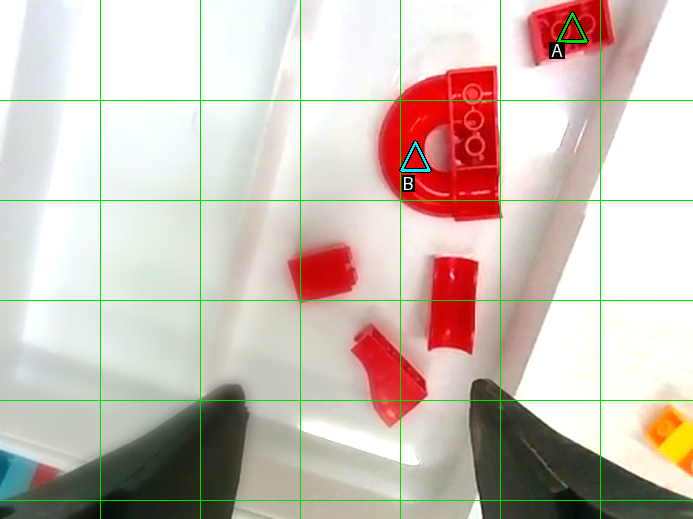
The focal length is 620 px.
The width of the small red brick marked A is 0.7 inches.
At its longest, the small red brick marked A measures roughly 1.0 inches.
